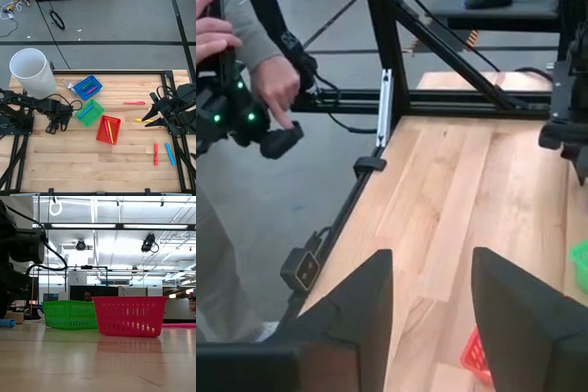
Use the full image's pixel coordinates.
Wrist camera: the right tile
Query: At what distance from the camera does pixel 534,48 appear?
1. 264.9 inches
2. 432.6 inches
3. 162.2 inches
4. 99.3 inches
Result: 4
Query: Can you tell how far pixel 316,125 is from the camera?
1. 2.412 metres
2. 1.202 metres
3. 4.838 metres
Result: 1
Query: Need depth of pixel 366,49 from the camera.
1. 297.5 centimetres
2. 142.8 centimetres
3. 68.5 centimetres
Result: 1
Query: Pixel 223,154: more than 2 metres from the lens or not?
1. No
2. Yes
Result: 2
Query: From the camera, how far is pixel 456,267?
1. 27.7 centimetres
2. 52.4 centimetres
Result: 2
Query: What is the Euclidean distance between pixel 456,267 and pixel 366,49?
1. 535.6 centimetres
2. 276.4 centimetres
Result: 2
